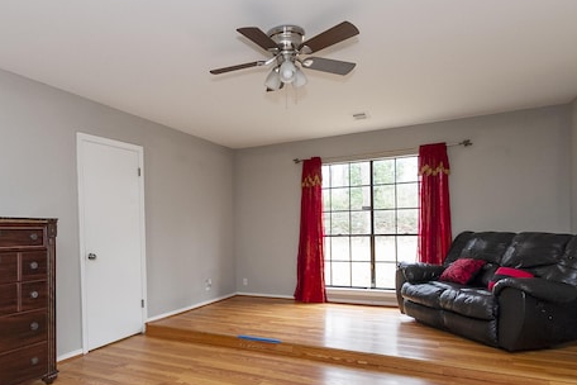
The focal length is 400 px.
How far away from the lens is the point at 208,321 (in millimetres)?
4488

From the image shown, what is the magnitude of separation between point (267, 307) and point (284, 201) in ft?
5.27

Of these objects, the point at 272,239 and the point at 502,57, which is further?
the point at 272,239

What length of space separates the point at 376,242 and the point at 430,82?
2483mm

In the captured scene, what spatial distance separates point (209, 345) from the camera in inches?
156

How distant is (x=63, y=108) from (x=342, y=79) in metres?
2.56

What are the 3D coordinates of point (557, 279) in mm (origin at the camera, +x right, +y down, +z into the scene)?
(2327, 762, 3715)

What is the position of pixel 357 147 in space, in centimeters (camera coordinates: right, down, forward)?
(95, -62, 575)

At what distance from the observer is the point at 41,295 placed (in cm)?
285

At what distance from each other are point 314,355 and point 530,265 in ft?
7.37

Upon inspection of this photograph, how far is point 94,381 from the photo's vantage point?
296 centimetres

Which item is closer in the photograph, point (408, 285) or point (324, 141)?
point (408, 285)

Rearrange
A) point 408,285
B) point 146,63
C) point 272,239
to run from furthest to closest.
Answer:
point 272,239, point 408,285, point 146,63

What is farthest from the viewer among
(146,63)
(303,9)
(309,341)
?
(309,341)

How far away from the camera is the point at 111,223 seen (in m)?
3.99

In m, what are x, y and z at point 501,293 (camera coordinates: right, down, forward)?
(1.76, 0.84, 3.50)

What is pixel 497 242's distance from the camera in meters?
4.54

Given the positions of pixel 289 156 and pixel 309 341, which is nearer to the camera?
pixel 309 341

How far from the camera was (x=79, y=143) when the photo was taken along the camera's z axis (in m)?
3.67

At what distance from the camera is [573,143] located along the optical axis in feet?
15.4

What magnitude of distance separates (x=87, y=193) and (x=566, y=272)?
4406mm

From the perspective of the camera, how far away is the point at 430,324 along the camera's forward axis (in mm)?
4187

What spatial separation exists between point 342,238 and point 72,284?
12.0ft
